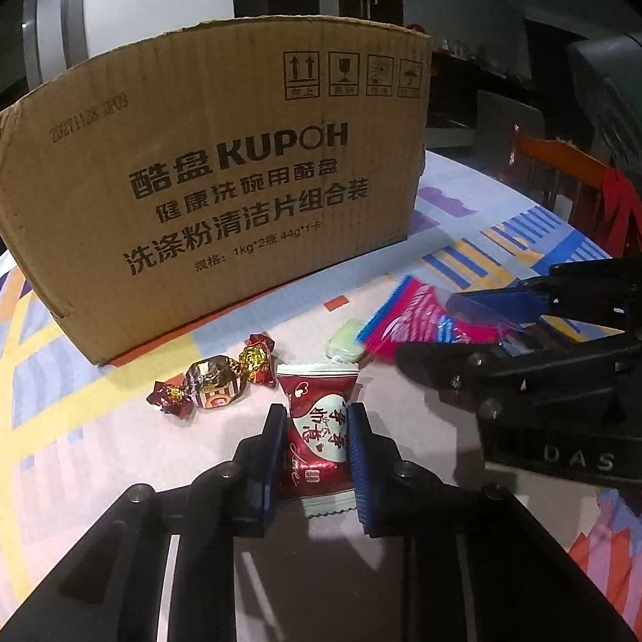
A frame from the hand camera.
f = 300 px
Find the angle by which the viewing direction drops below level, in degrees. 48
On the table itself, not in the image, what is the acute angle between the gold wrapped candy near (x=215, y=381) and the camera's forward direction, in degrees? 58
